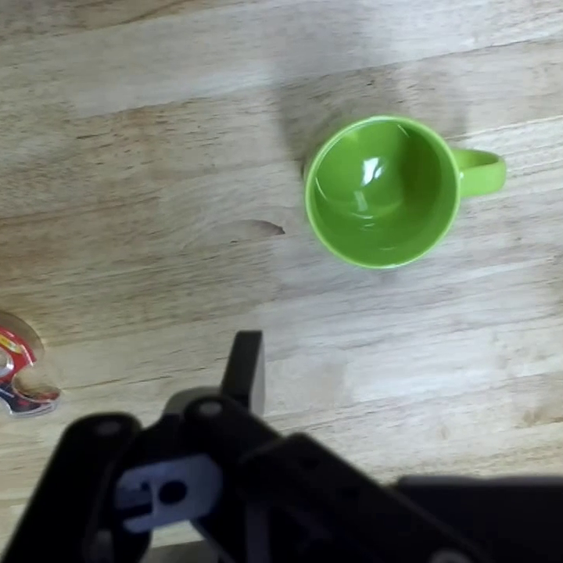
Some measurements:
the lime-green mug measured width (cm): 8.6
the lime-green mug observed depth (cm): 39.7
